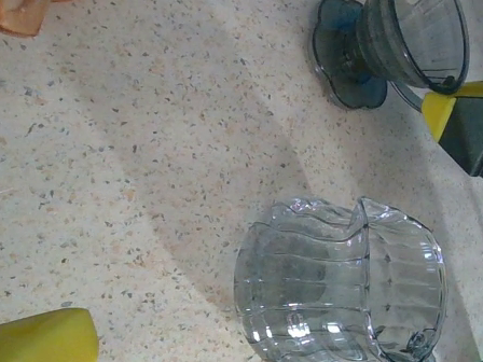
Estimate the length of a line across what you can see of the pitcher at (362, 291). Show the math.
Physical span ≈ 11.6 cm
Edges: (235, 270), (444, 305)
Span in pixels = √((444 − 235)² + (305 − 270)²) = 212 px
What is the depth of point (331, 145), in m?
0.328
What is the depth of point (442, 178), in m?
0.443
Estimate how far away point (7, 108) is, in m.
0.185
